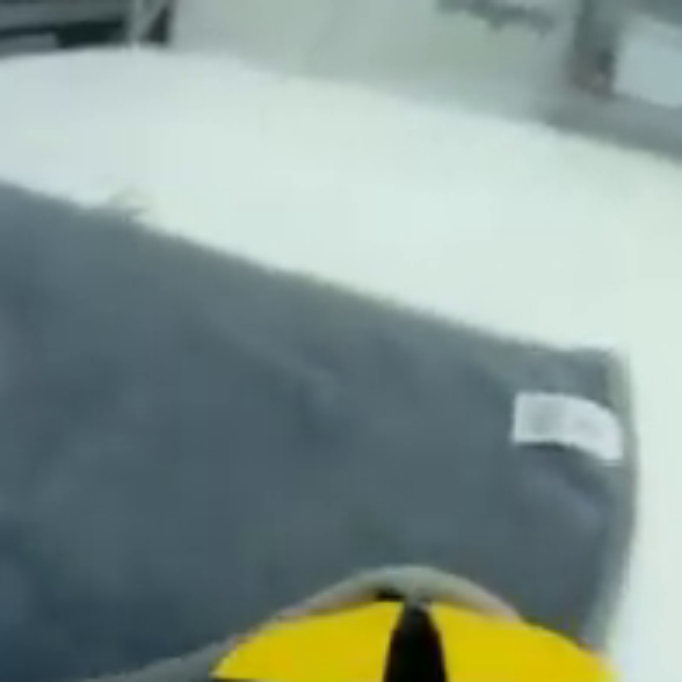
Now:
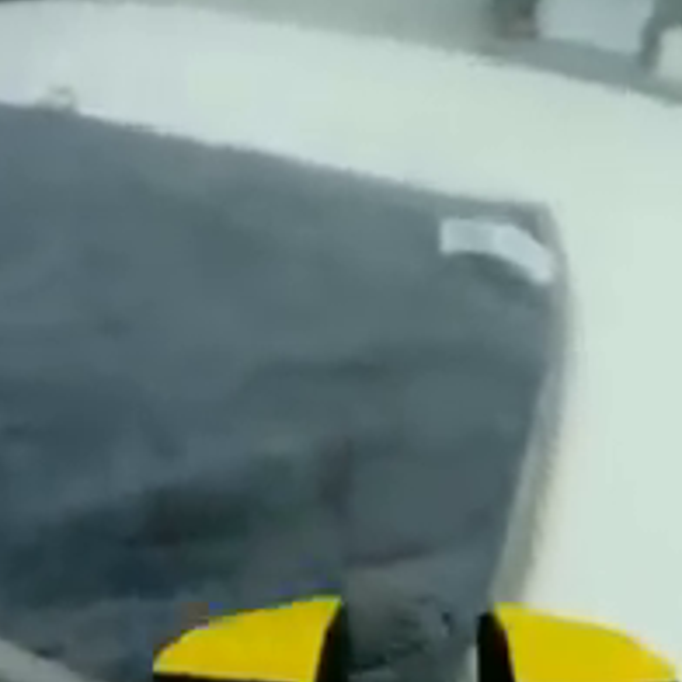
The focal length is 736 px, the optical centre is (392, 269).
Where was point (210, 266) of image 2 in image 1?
[279, 441]
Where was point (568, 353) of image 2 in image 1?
[629, 549]
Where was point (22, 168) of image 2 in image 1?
[89, 296]
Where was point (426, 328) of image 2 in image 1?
[491, 525]
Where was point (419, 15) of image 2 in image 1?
[496, 68]
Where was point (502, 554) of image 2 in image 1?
out of view
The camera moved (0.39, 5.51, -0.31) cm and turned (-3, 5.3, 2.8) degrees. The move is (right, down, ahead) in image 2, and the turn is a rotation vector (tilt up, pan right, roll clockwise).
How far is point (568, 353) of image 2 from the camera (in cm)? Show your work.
Match in image 1: (629, 549)
Lens distortion: too large to triangulate
Depth by eye ≈ 26.0 cm
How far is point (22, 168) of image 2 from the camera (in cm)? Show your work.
Match in image 1: (89, 296)
Lens distortion: too large to triangulate
Depth by eye ≈ 33.5 cm
